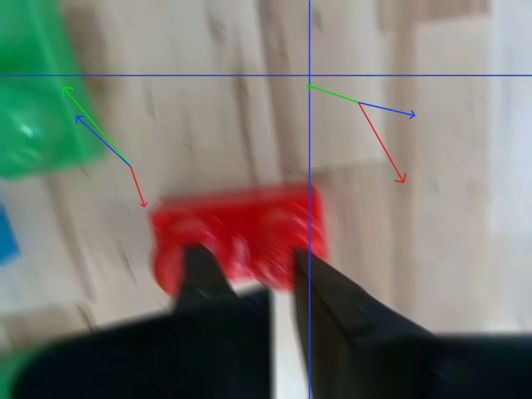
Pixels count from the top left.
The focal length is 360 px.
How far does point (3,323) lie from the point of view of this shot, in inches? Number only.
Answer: 6
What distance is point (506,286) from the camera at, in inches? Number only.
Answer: 6
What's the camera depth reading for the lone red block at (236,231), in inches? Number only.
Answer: 5
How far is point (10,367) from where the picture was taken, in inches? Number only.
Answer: 6
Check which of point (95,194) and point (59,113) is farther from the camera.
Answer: point (95,194)
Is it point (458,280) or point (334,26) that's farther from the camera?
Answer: point (458,280)
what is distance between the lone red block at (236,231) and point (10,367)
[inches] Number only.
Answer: 4
